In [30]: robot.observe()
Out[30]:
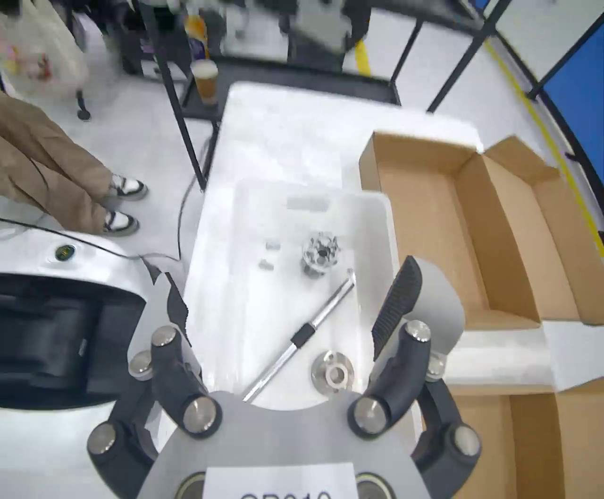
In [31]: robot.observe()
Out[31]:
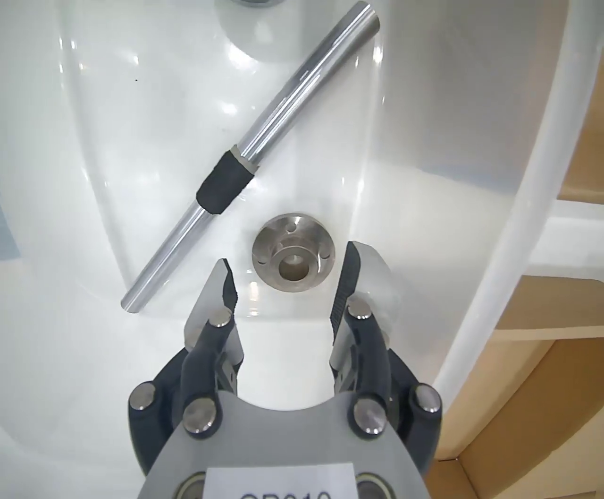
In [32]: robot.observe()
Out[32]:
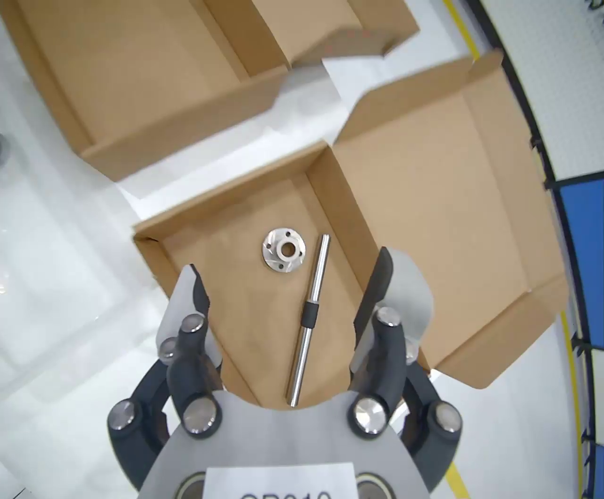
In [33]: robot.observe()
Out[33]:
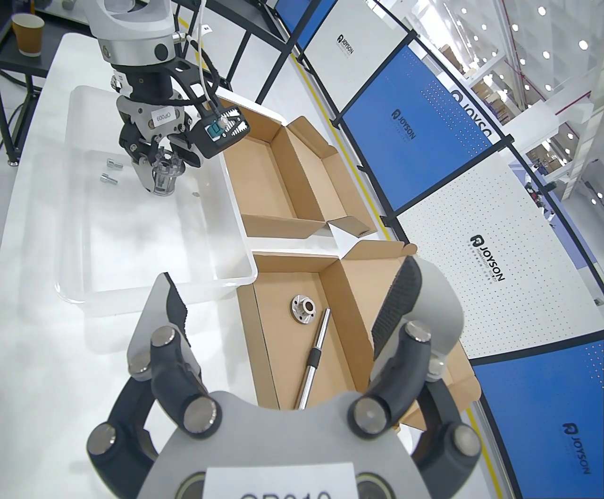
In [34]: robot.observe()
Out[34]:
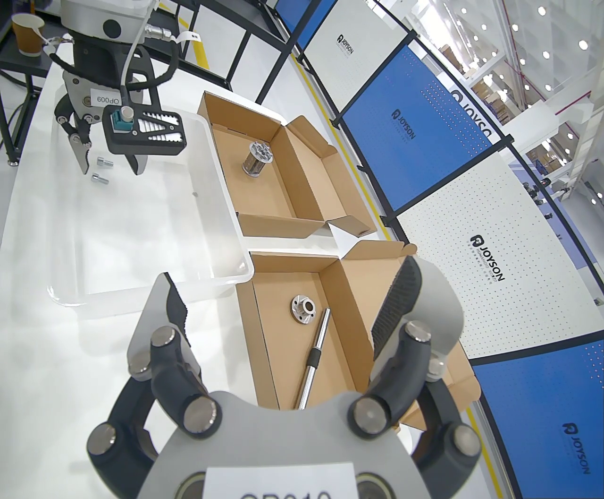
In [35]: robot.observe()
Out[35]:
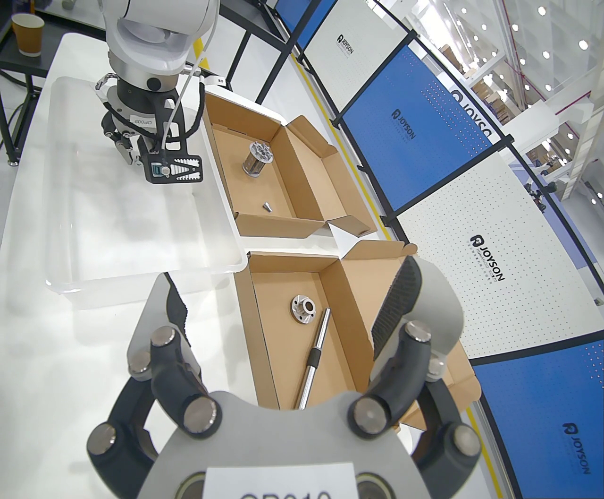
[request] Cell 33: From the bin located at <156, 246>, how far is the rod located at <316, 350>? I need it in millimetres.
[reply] 300 millimeters.
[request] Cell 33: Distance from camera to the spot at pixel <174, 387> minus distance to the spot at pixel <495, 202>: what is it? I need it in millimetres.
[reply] -1606 millimeters.
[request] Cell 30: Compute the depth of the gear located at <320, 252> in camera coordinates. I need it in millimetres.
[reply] 305 millimeters.
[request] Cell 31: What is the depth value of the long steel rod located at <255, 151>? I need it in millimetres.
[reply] 133 millimeters.
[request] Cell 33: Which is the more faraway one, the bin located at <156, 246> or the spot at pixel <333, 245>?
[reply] The spot at pixel <333, 245>.
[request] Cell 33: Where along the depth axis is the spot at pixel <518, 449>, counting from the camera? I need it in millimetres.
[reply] 1387 millimeters.
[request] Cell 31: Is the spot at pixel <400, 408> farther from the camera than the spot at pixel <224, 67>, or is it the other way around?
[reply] The spot at pixel <224, 67>.
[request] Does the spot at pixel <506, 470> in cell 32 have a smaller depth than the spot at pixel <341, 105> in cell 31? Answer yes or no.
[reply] No.
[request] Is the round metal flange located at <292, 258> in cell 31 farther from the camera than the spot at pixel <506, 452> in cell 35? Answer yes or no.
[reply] No.
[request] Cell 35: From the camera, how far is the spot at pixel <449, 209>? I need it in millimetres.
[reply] 1919 millimeters.
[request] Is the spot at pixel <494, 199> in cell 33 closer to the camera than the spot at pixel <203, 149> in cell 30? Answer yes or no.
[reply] No.
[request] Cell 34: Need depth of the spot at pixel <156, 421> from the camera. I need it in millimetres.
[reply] 235 millimeters.
